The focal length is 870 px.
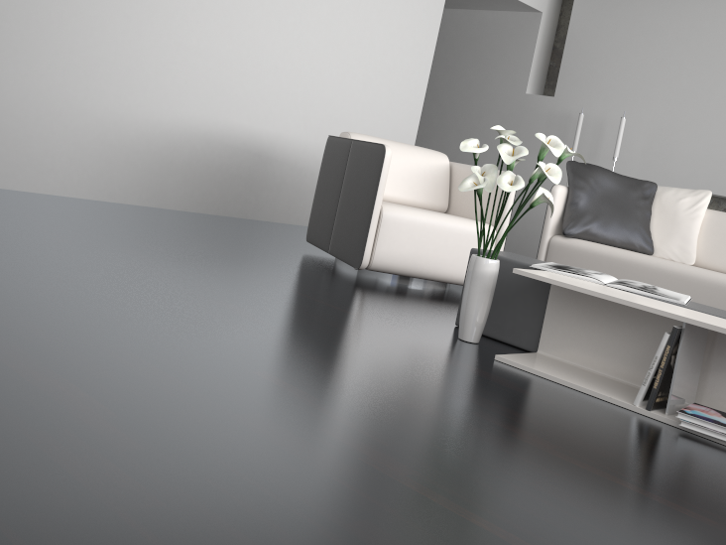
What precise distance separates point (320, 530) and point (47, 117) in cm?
400

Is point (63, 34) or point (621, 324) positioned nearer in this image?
point (621, 324)

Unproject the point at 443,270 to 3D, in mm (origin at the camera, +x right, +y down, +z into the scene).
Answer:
(397, -12, 4334)

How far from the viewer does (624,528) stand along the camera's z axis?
1.72 metres

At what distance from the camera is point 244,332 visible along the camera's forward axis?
264cm

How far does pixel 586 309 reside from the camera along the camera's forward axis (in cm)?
312

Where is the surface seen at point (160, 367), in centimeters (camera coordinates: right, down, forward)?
(-47, 22, 209)

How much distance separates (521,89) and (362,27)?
7.45 ft

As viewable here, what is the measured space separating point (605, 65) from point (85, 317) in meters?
6.10

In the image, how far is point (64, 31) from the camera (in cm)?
475

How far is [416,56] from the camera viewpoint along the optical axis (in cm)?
681

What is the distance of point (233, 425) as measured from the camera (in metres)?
1.81

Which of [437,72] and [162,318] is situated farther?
[437,72]

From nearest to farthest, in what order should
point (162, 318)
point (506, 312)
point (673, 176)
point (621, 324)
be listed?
1. point (162, 318)
2. point (621, 324)
3. point (506, 312)
4. point (673, 176)

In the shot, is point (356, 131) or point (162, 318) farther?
point (356, 131)

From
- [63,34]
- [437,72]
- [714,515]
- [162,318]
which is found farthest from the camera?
[437,72]

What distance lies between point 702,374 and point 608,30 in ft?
17.4

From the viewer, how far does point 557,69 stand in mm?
8083

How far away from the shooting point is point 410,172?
4.82 meters

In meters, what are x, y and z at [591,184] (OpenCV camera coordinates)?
(1.31, -0.50, 4.99)

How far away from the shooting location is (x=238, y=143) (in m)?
5.80

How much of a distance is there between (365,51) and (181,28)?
163 cm

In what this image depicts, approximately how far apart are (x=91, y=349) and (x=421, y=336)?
1.35 meters
